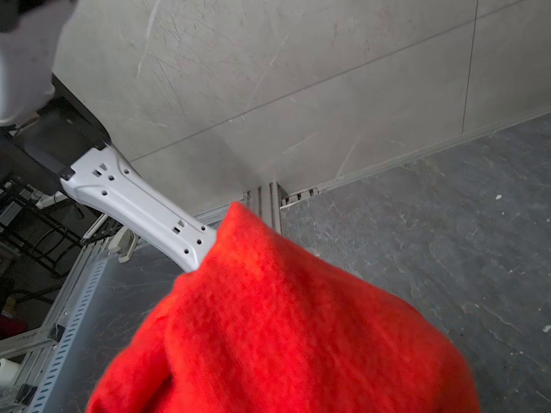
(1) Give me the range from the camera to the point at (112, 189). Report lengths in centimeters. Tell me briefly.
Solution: Around 32.7 cm.
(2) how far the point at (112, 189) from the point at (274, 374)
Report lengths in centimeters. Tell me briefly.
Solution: Roughly 32.4 cm in a straight line.
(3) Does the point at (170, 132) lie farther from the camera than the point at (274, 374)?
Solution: Yep
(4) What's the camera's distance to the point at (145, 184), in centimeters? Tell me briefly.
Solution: Looks like 34.3 cm.
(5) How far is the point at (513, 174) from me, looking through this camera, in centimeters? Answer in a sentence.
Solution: It's roughly 45.5 cm from the lens.
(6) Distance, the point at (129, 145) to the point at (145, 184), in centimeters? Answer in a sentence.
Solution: It comes to 33.5 cm.
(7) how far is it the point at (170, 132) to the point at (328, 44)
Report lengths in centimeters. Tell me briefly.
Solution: approx 35.1 cm
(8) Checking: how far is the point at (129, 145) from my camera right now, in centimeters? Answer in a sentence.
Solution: I'd estimate 62.3 cm.
